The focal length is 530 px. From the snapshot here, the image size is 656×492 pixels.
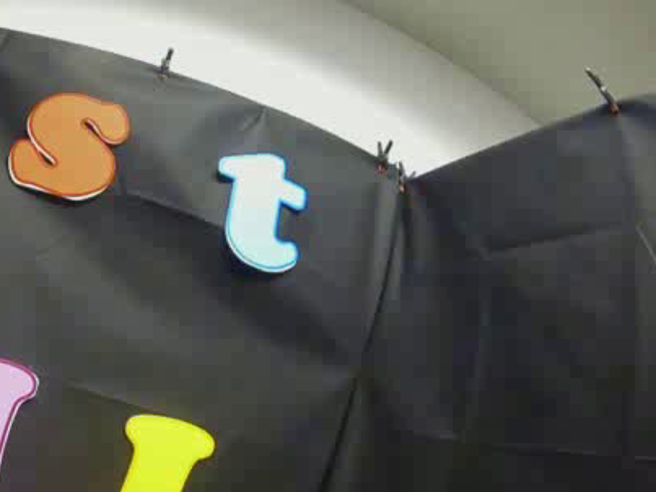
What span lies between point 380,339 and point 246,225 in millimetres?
381

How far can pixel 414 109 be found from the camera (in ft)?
5.529

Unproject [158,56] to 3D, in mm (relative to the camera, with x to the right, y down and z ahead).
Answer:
(-322, -502, 1109)

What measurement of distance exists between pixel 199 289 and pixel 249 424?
286 mm

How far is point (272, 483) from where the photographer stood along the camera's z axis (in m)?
0.872

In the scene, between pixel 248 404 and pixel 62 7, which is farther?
pixel 62 7

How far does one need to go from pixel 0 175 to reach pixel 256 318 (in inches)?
21.08

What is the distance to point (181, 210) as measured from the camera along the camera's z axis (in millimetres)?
942

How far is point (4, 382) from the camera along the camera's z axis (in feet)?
2.158

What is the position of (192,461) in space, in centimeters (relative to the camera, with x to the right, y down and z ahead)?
(-20.8, 40.7, 79.5)

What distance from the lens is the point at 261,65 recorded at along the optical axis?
1379mm

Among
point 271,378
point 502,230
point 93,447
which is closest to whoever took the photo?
point 93,447

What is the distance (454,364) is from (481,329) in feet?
0.278

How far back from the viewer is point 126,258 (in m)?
0.853

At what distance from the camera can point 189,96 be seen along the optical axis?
42.00 inches

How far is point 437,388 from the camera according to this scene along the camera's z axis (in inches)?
36.98

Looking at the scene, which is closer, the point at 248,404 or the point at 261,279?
the point at 248,404

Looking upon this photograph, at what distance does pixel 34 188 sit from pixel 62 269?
0.176 meters

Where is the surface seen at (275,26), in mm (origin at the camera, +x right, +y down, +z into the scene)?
(-72, -755, 1507)

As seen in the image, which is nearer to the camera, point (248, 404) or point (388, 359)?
point (248, 404)

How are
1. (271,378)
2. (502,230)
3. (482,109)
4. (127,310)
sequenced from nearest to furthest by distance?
1. (127,310)
2. (271,378)
3. (502,230)
4. (482,109)

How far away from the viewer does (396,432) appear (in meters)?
0.938

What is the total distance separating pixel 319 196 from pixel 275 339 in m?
0.369
